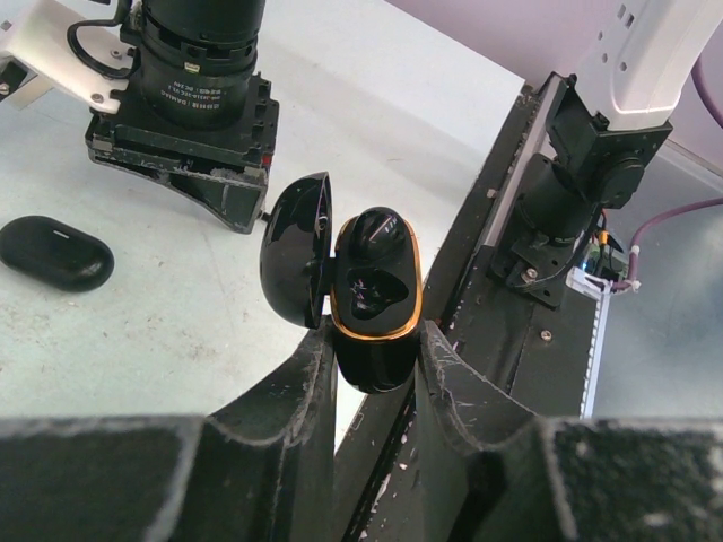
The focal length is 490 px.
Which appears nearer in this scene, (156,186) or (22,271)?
(22,271)

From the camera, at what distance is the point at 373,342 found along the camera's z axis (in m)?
0.114

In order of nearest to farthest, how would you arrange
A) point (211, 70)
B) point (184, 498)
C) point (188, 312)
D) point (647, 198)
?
point (184, 498)
point (211, 70)
point (188, 312)
point (647, 198)

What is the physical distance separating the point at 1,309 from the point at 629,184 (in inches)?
17.12

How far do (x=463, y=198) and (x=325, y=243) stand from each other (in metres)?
0.370

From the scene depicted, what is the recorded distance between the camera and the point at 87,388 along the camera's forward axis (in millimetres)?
285

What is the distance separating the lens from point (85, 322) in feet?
1.003

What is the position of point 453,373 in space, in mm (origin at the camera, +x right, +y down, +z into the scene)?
(19, 21, 100)

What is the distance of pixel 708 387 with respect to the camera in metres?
0.412

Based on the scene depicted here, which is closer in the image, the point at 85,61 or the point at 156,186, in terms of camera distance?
the point at 85,61

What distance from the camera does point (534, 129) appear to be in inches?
22.69

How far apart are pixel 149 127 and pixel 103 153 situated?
32 mm

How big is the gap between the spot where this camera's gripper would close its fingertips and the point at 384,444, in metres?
0.190

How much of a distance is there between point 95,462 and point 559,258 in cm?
45.3

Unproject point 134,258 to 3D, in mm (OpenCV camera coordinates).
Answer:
(-154, -9, 340)

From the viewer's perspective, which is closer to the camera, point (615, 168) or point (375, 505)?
point (375, 505)

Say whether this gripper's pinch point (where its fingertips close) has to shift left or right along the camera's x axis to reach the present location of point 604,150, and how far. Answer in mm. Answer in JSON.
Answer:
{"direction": "right", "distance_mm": 174}

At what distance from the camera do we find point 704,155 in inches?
25.28

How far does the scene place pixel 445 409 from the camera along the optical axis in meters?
0.082

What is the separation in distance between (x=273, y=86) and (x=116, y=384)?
32.0 cm

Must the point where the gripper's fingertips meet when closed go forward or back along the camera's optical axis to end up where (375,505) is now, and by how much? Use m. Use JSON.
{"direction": "forward", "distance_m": 0.138}

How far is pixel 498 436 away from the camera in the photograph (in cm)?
6.7

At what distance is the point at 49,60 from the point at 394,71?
15.15 inches

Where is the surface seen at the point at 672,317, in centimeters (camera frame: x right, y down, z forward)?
(30.3, 4.5, 45.1)

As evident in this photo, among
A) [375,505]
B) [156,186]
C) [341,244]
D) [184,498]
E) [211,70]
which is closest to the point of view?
[184,498]

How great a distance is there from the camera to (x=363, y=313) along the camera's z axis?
117 millimetres

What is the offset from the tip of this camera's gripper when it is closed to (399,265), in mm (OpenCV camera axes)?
(3, -19, -24)
